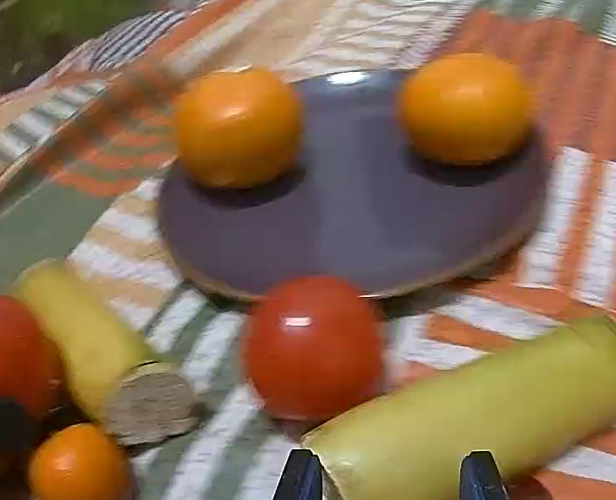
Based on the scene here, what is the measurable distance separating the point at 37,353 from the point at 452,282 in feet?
0.502

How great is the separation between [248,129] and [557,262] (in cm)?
14.8

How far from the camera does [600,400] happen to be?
135 millimetres

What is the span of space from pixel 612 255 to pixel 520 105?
8.1cm

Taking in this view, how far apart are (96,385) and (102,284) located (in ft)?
0.307

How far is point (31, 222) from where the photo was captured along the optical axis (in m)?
0.301

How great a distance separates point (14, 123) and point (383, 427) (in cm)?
40.9

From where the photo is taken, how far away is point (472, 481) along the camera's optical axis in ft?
0.309

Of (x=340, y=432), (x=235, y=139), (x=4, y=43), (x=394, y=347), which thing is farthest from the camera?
(x=4, y=43)

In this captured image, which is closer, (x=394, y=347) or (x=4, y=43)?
(x=394, y=347)

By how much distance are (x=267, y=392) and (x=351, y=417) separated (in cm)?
2.9

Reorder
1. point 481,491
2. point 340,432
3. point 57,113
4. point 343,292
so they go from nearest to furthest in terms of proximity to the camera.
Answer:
1. point 481,491
2. point 340,432
3. point 343,292
4. point 57,113

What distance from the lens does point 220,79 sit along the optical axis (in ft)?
0.836

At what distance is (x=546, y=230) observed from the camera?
0.210 meters

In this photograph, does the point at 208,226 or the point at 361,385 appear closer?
the point at 361,385

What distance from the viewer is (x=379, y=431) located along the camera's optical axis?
13.0 cm

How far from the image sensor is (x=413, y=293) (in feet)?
0.650

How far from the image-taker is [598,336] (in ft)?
0.473

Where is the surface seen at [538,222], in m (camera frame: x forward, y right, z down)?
(0.213, 0.099, -0.015)

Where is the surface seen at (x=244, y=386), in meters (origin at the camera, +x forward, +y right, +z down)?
(0.182, -0.024, 0.048)

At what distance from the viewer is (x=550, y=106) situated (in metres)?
0.289

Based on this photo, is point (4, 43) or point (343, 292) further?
point (4, 43)

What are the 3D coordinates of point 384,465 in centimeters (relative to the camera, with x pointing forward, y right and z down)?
(12.5, 1.9, 5.5)
